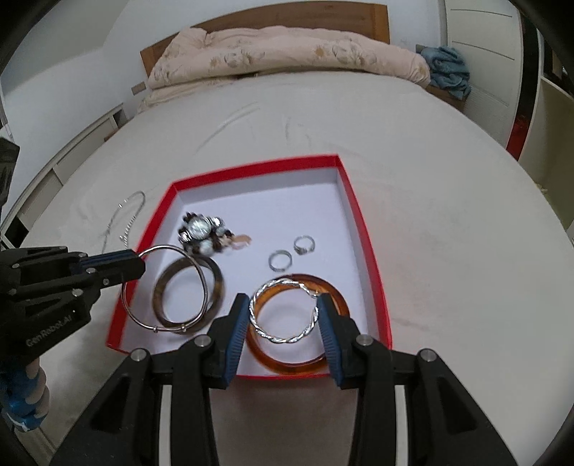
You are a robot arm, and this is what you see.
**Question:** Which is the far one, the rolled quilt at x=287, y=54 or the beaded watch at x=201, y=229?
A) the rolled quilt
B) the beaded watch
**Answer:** A) the rolled quilt

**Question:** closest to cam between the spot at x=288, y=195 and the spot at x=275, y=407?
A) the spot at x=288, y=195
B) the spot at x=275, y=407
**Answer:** B) the spot at x=275, y=407

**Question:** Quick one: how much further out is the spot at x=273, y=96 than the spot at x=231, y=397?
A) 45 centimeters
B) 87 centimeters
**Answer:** A) 45 centimeters

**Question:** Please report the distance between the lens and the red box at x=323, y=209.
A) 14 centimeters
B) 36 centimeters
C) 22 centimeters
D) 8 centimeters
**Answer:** C) 22 centimeters

